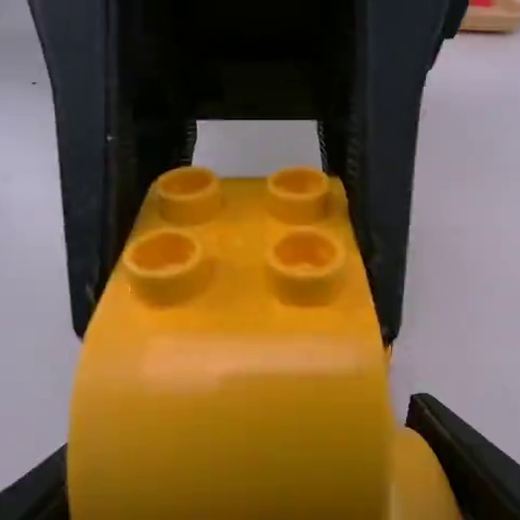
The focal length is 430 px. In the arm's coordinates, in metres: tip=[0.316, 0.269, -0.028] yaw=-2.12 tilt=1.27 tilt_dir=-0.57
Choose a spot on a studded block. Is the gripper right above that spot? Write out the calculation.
Studded block: at (233, 423)
Where the gripper would land: (280, 420)
Offset right in the picture ≈ -0.008 m
Offset up in the picture ≈ -0.025 m
Picture right, in the arm's axes = (cos(yaw), sin(yaw)) = (cos(-2.12), sin(-2.12)) = (-0.522, -0.853)
Picture up, in the arm's axes = (-sin(yaw), cos(yaw)) = (0.853, -0.522)
Move = offset right × picture right + offset up × picture up = -0.008 × (-0.522, -0.853) + (-0.025) × (0.853, -0.522) = (-0.017, 0.020) m
Target = tip + move = (0.316, 0.269) + (-0.017, 0.020) = (0.299, 0.289) m
Length of the move = √((-0.017)² + 0.020²) = 0.026 m
Lined up (within 0.02 m)? 0.026 ≥ 0.02, so no
